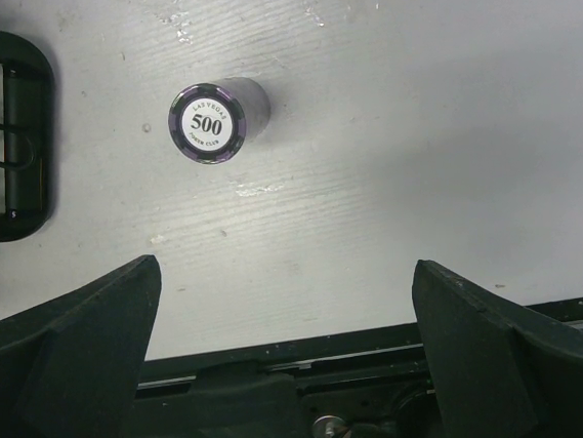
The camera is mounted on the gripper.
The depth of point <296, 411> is 0.36 meters.
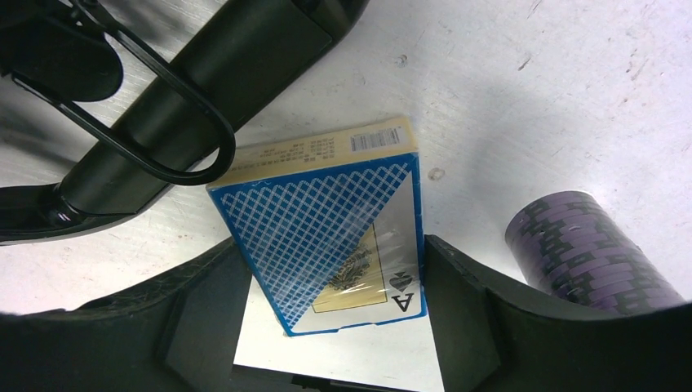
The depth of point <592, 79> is 0.11 meters.
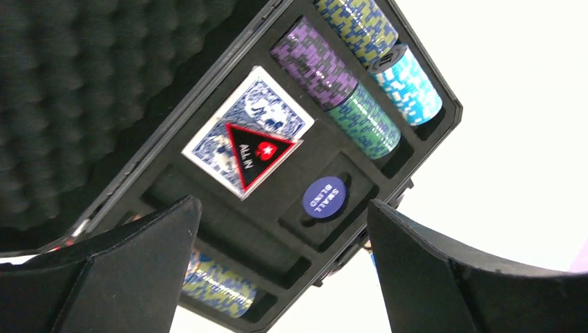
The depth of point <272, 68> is 0.24 meters.
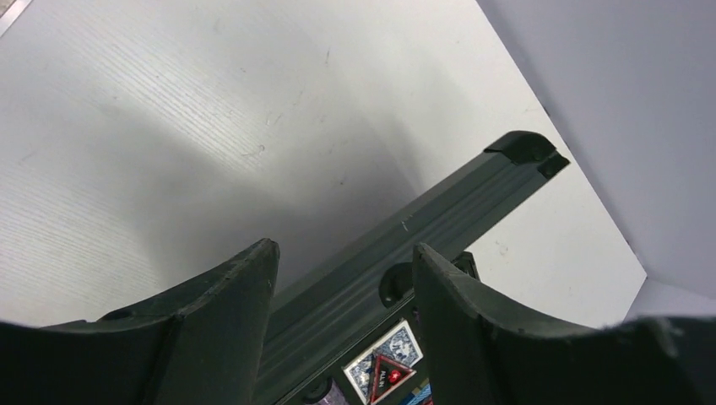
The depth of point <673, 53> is 0.37 meters.
